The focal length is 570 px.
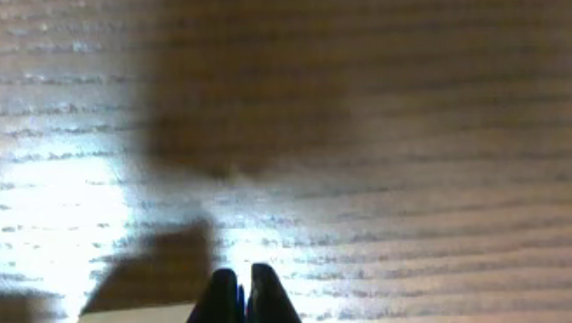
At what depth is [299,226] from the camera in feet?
0.404

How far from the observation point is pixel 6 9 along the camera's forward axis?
0.104 m

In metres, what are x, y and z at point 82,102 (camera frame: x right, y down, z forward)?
(-0.041, -0.012, 0.111)

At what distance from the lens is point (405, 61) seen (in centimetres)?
11.5

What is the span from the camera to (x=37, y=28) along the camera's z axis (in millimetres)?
106

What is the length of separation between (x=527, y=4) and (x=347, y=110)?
4.1cm

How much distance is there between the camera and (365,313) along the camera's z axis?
5.14 inches

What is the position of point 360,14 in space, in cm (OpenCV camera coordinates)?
(1.4, -2.9, 11.1)

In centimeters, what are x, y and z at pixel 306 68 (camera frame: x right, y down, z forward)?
(0.4, -1.9, 11.3)

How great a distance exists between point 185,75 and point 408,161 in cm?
4.9

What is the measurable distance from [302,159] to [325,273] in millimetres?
26

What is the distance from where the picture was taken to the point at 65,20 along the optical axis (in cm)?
10.6

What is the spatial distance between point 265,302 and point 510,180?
2.68 inches

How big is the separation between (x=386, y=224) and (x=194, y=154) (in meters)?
0.043

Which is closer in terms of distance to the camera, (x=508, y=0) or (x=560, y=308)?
(x=508, y=0)

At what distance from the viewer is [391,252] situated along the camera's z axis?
12.7cm

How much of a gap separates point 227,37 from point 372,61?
29mm

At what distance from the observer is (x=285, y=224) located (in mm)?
123

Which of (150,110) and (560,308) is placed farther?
(560,308)

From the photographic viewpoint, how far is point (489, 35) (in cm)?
11.5
